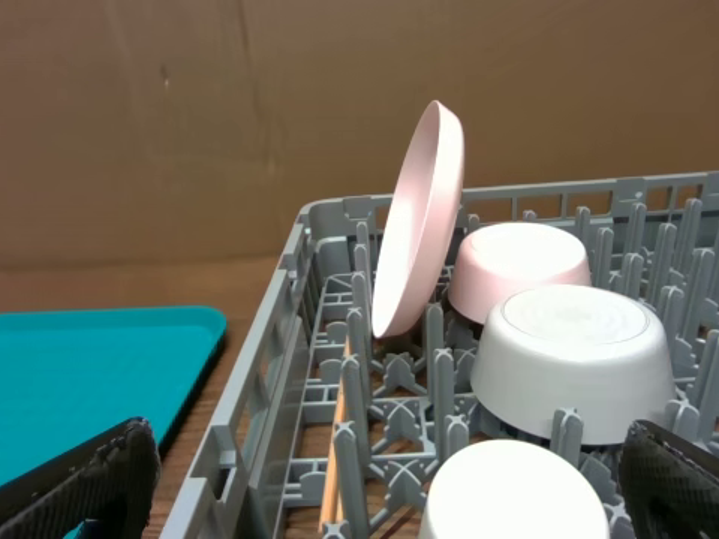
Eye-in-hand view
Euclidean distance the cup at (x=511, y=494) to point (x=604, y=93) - 51.6 cm
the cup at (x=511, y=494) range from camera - 15.5 cm
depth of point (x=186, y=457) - 34.6 cm
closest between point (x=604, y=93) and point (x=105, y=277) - point (x=604, y=93)
